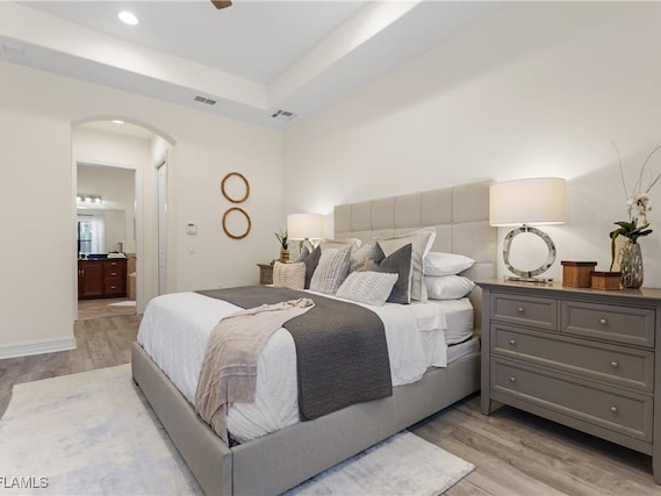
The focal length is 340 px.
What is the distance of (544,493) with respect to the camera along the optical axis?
4.67ft

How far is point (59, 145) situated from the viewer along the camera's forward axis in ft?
11.6

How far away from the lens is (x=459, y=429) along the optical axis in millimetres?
1949

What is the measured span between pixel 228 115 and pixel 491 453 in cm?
450

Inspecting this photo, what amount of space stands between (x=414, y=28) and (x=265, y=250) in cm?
333

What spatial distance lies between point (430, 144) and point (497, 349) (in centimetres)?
182

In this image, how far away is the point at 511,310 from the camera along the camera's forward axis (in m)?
1.98

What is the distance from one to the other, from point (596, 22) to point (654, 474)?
8.05ft

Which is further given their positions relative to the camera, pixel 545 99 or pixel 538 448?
pixel 545 99

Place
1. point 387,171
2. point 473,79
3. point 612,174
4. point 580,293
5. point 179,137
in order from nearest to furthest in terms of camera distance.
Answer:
point 580,293 < point 612,174 < point 473,79 < point 387,171 < point 179,137

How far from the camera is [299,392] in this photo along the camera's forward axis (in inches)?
55.4

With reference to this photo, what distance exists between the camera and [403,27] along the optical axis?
2683 millimetres

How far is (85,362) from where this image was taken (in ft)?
10.3

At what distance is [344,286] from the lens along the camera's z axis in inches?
93.4

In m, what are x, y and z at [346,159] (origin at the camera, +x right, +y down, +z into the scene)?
(0.19, -1.02, 3.94)

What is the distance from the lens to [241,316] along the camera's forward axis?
1.69m

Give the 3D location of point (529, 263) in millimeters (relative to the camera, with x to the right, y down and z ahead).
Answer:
(1396, 106, 2362)

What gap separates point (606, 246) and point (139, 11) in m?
3.97

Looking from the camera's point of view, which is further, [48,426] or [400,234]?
[400,234]

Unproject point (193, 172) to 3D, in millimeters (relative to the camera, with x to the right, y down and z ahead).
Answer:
(-1716, -948, 4336)

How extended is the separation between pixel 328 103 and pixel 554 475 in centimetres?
397

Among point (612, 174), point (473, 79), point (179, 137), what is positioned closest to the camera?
point (612, 174)

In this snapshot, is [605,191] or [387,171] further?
[387,171]
